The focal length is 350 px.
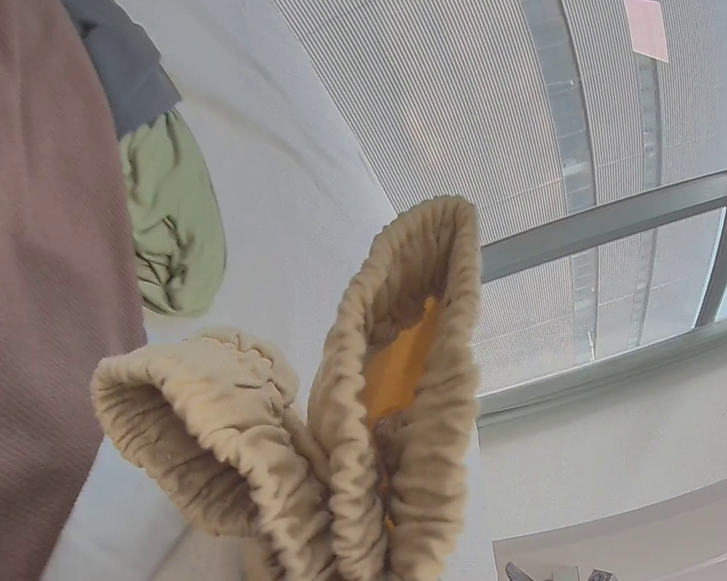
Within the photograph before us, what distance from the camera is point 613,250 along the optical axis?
145.7 centimetres

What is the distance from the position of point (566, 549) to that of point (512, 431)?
3.155 feet

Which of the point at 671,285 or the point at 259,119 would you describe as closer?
the point at 259,119

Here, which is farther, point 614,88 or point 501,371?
point 501,371

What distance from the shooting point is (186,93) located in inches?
11.84

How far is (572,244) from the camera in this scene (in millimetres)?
1383

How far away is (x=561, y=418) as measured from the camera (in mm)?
1885

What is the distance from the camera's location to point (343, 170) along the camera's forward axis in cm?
77.0

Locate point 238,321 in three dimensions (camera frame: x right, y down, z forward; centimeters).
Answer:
(-9.8, 2.3, 26.9)

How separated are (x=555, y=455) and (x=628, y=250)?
3.949ft

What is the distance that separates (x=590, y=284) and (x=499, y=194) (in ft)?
2.27

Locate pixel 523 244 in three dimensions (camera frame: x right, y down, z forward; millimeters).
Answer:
(687, -216, 1485)

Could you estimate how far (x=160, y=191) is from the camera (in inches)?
7.73

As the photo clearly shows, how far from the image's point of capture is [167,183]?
0.662ft

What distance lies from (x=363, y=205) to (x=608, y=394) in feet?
6.46

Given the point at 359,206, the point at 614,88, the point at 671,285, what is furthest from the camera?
the point at 671,285

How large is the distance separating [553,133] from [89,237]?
57.50 inches

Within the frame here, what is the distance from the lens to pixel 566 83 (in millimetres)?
1076

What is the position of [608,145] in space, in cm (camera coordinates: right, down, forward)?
(94.8, -61.1, 121.9)

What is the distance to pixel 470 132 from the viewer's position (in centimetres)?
121.3

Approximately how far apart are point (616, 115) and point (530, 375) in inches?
59.18

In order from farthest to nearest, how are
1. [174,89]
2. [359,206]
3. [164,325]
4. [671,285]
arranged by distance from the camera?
[671,285], [359,206], [174,89], [164,325]

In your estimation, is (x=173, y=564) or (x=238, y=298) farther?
(x=238, y=298)
